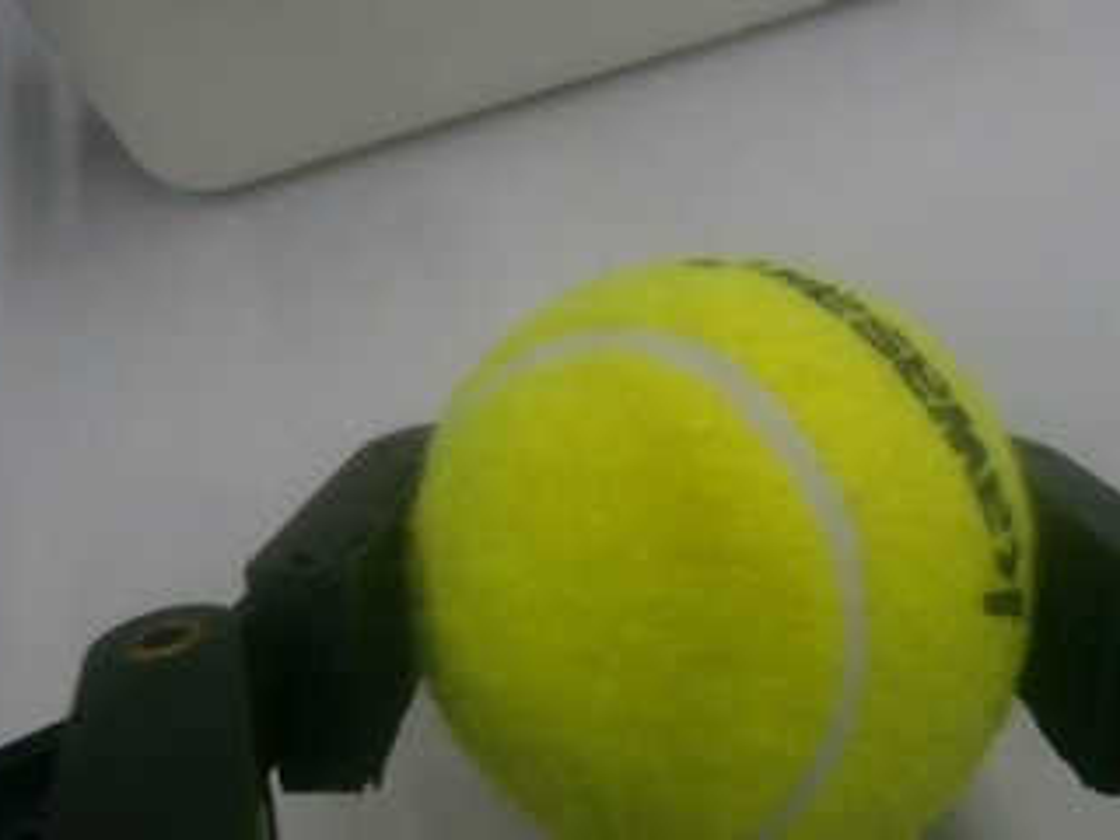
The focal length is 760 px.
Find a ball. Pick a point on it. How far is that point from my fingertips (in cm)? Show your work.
Where the fingertips would meet: at (692, 463), depth ≈ 11.2 cm
Ball: at (722, 540), depth ≈ 6.1 cm
Forward = object depth - fingertip depth = 6.1 - 11.2 = -5.1 cm
Right of the fingertips ≈ -0.2 cm
Down from the fingertips ≈ 0.3 cm
Total distance = √(forward² + right² + down²) = √((-5.1)² + (-0.2)² + 0.3²) = 5.1 cm
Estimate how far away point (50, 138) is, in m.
0.218
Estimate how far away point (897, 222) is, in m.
0.182
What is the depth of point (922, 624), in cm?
6.2
